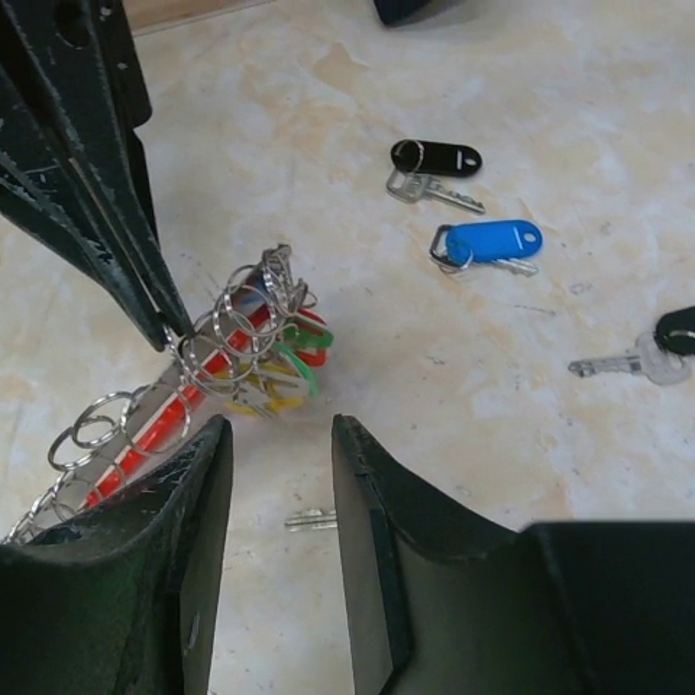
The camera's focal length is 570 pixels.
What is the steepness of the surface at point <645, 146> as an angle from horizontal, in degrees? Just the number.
0
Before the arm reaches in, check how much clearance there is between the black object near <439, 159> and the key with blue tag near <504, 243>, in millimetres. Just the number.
31
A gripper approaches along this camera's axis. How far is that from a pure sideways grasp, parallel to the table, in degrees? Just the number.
69
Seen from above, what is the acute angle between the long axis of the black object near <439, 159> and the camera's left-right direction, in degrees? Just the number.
4
